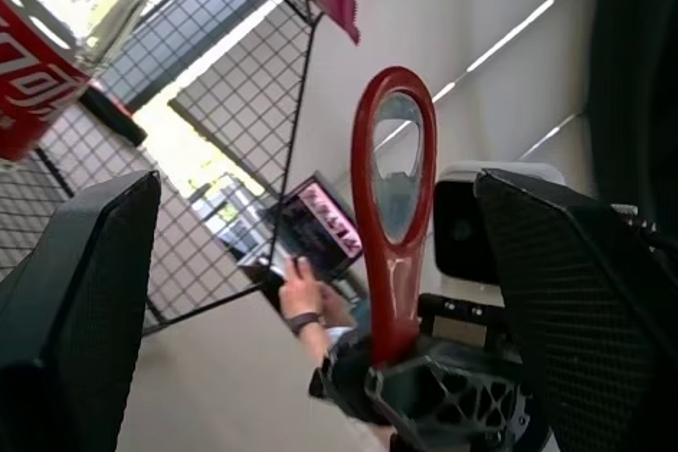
Can u tell how long the red bottle opener at (x=395, y=202) is
(Unit: metres) I'd guess 0.072 m.
